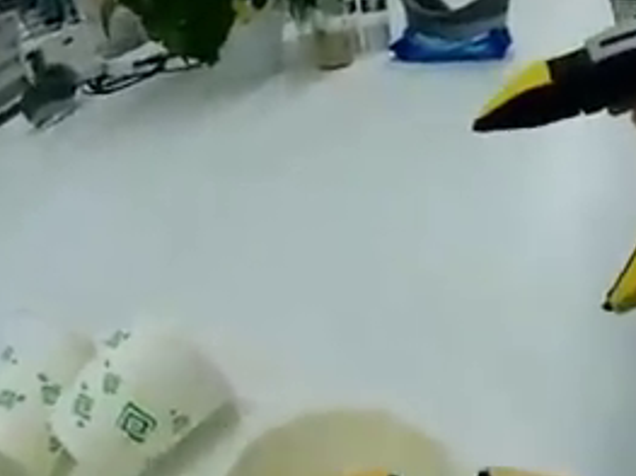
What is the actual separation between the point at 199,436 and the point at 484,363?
0.533ft

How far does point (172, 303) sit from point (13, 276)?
0.708 ft

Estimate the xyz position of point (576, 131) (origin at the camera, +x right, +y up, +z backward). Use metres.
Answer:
(0.255, 0.109, -0.456)

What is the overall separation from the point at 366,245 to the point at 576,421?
19.8cm

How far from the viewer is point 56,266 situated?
436 mm

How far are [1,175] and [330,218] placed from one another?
1.991 ft

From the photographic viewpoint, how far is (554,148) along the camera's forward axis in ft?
1.436

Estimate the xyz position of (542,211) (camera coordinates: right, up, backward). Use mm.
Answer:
(170, 21, -362)

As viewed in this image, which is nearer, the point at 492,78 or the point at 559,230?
the point at 559,230

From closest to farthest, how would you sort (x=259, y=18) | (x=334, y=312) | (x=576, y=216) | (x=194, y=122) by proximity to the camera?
(x=334, y=312) < (x=576, y=216) < (x=194, y=122) < (x=259, y=18)

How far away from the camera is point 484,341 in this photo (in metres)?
0.275

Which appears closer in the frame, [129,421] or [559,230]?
[129,421]

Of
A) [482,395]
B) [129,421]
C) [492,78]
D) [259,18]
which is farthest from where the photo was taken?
[259,18]

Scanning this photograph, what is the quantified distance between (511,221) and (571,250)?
5.4 centimetres

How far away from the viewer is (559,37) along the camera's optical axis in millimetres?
748

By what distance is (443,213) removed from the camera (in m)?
0.383

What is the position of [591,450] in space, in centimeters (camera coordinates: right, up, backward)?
(12.5, -10.4, -20.2)

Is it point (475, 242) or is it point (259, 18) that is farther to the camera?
point (259, 18)

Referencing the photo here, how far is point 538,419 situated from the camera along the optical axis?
22.5 centimetres

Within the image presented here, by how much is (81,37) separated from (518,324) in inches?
128.66

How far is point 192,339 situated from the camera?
326 mm

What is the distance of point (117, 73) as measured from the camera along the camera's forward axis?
1.020m

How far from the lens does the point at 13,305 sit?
402 mm
